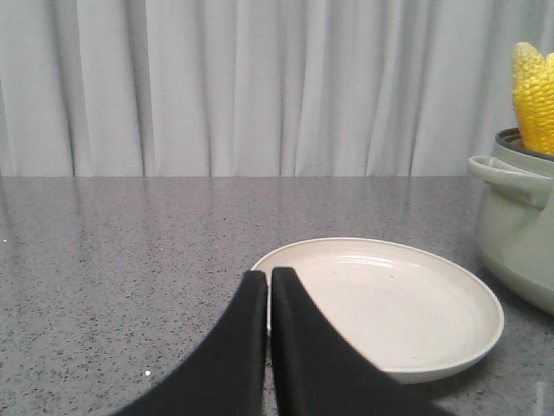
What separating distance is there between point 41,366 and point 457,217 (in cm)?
51.3

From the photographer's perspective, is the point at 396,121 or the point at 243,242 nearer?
the point at 243,242

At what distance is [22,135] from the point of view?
0.748m

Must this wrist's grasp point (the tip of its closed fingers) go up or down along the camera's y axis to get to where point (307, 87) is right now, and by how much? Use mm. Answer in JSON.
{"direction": "up", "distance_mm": 205}

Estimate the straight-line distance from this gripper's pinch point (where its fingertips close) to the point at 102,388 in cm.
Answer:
21.6

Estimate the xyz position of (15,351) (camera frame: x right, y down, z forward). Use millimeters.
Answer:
(-184, 119, 314)

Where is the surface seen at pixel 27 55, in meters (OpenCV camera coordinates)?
(-0.394, -0.220, 0.708)

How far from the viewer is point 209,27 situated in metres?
0.722

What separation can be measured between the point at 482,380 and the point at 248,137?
0.556 meters

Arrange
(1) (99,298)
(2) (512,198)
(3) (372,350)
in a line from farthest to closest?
(1) (99,298) > (2) (512,198) > (3) (372,350)

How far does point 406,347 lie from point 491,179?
0.146 meters

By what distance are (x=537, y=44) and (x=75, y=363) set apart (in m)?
0.820

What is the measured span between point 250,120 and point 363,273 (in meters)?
0.418

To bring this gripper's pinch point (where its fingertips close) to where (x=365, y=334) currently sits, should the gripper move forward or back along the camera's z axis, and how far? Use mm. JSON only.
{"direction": "forward", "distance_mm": 201}

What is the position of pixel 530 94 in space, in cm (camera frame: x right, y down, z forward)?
(21.3, -7.6, 34.8)

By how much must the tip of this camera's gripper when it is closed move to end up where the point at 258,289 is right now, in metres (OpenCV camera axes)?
(-0.002, -0.006, -0.019)

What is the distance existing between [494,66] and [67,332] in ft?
2.523

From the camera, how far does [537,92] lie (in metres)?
0.344

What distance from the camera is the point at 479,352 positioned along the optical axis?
27.3 cm

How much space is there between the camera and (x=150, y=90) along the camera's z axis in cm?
73.0

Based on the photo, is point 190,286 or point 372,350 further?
point 190,286

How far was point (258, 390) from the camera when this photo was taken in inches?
2.55

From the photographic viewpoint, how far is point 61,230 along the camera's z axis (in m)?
0.533

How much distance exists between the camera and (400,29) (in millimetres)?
706

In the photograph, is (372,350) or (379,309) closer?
(372,350)

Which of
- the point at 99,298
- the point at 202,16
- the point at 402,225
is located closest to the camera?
the point at 99,298

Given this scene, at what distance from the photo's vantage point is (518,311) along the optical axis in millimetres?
365
